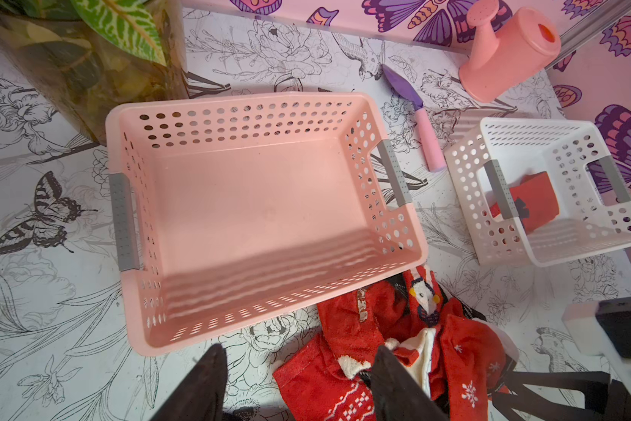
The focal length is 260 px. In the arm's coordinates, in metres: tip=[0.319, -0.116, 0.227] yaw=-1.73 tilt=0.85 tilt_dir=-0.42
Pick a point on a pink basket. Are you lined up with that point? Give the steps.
Pink basket: at (258, 213)
Spot straight below the gripper: (247, 328)
Offset right in the image ≈ 0.005 m
Offset up in the image ≈ 0.126 m
Image right, in the arm's axes = (cos(yaw), sin(yaw)) = (cos(-1.73), sin(-1.73)) = (-0.159, -0.987)
Image up, in the arm's axes = (-sin(yaw), cos(yaw)) = (0.987, -0.159)
Move = offset right × image right + offset up × image up = 0.005 × (-0.159, -0.987) + 0.126 × (0.987, -0.159) = (0.124, -0.025) m
Goal = tip + move = (0.319, -0.116) + (0.124, -0.025) = (0.443, -0.141) m
Distance to move = √(0.124² + (-0.025)²) = 0.126 m
Lined up (within 0.02 m)? 0.126 ≥ 0.02, so no
